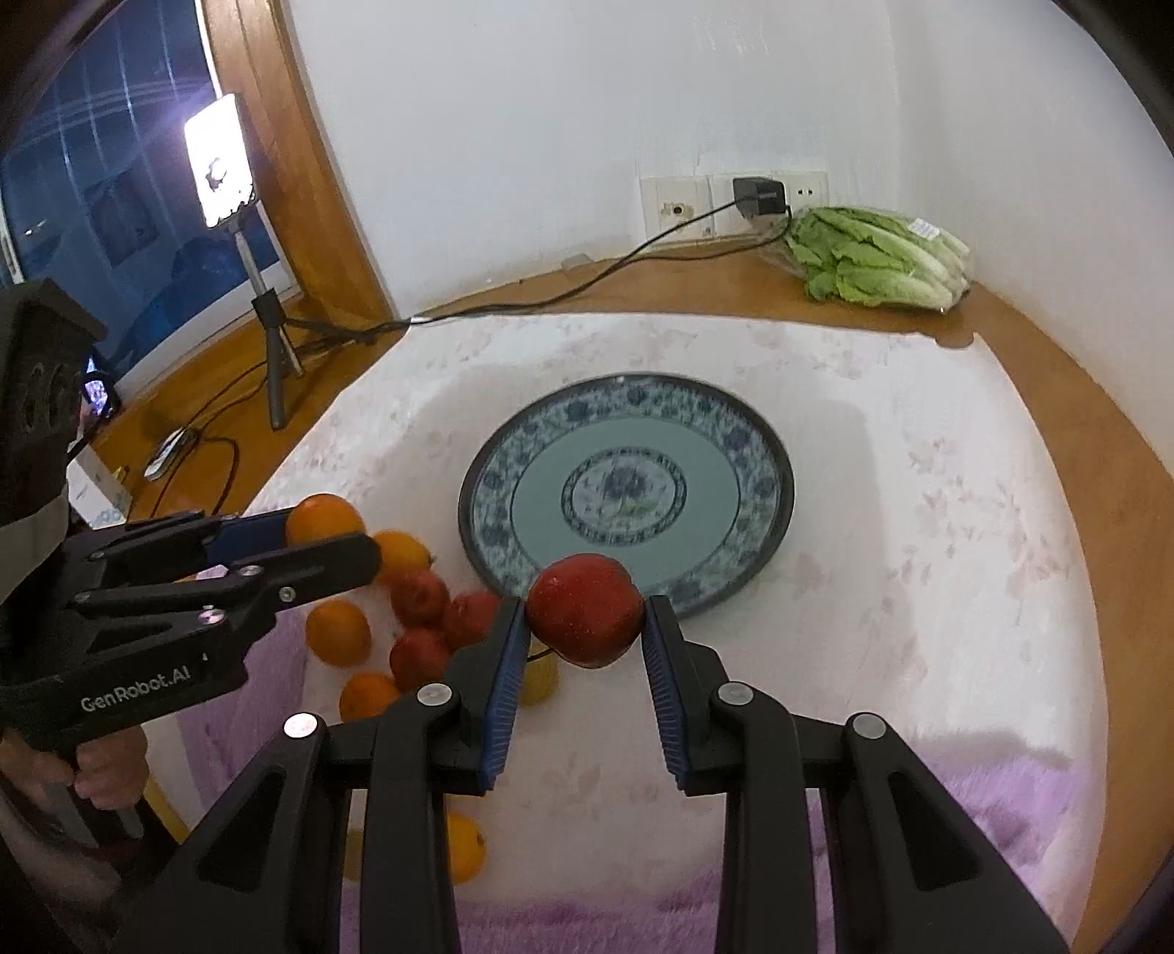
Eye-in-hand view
hey which is further back, the plate or the bagged lettuce
Use a full sentence.
=> Checking the plate against the bagged lettuce, the farther from the camera turns out to be the bagged lettuce.
hey which is further back, the red apple or the plugged charger
Use a full sentence.
=> Checking the red apple against the plugged charger, the farther from the camera turns out to be the plugged charger.
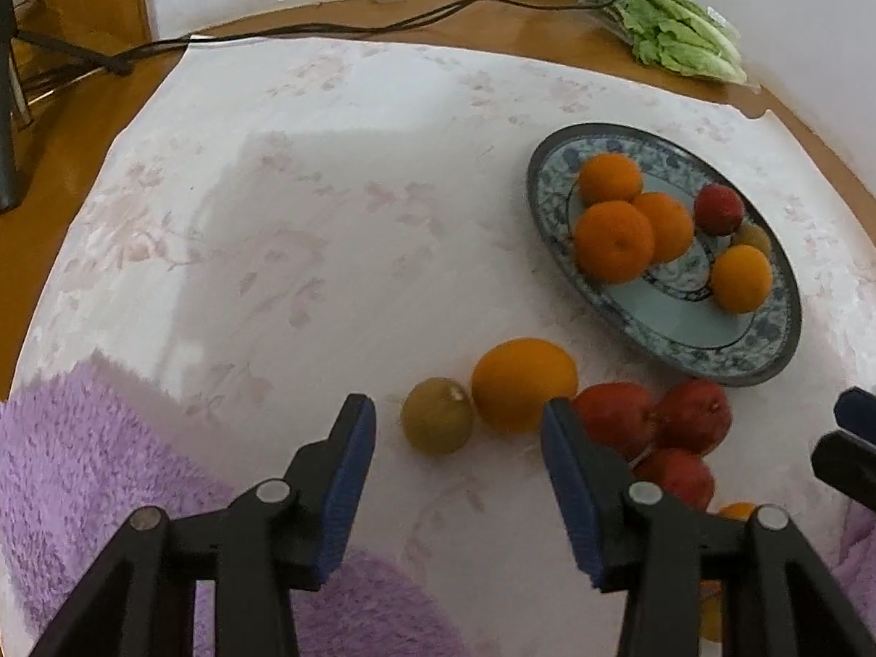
hey which is further back, the blue patterned plate or the purple towel
Use a full sentence.
=> Checking the blue patterned plate against the purple towel, the farther from the camera turns out to be the blue patterned plate.
hey which is further back, the red apple or the kiwi
Use a full sentence.
=> Checking the red apple against the kiwi, the farther from the camera turns out to be the red apple.
